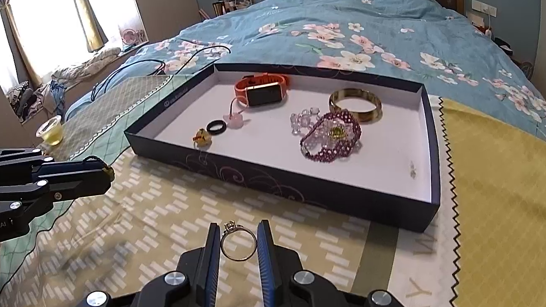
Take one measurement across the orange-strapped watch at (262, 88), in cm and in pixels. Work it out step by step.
Real size ~ 6.5 cm
Opposite edges: (235, 93), (288, 85)
Size in the image = sqrt((288 - 235)**2 + (93 - 85)**2) = 54 px
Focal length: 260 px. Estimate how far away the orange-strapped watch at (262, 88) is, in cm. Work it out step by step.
Depth = focal length * real size / size in the image = 260 * 6.5 / 54 = 31.3 cm
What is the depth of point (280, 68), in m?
0.323
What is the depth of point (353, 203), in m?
0.160
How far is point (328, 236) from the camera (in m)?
0.164
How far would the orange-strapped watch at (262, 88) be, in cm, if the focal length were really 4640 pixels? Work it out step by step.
Depth = focal length * real size / size in the image = 4640 * 6.5 / 54 = 558.5 cm
